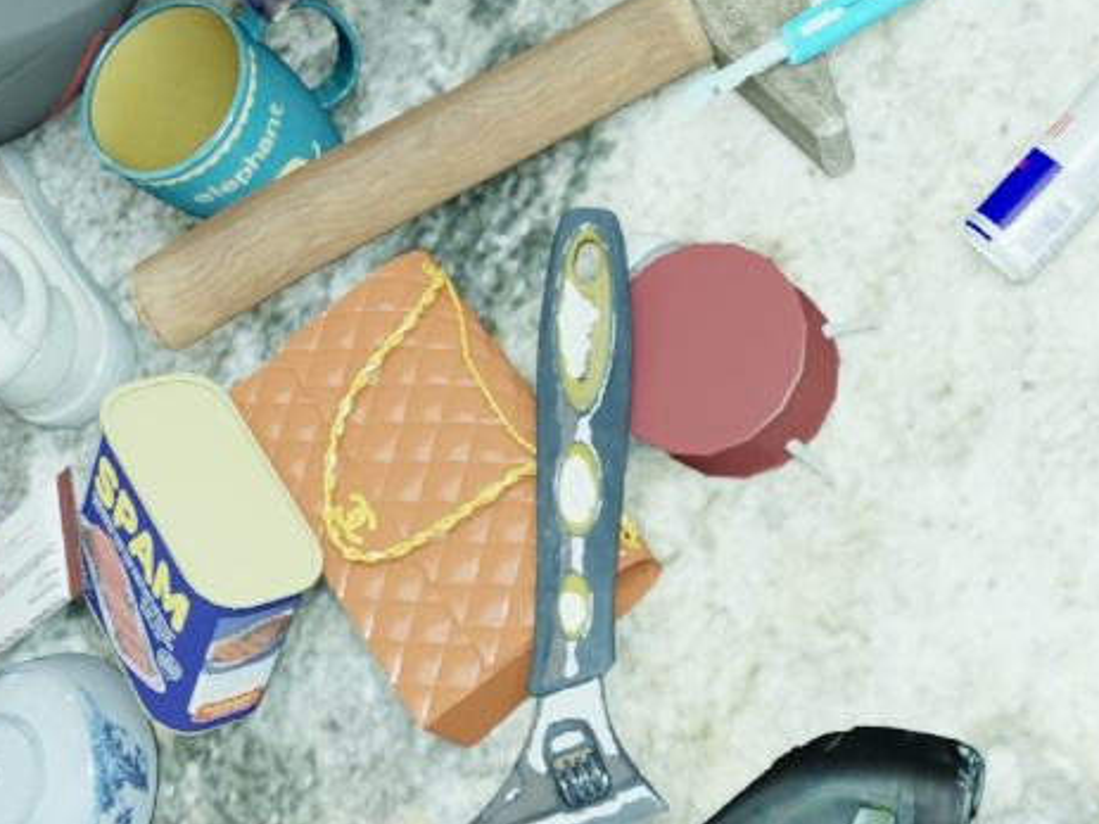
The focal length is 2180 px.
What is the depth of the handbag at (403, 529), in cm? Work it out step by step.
Edges: (293, 335), (524, 701)
True span ≈ 17.2 cm
Span in pixels = √((524 - 293)² + (701 - 335)²) = 433 px
Distance = focal length · true span / span in pixels = 2180 · 17.2 / 433 = 86.6 cm
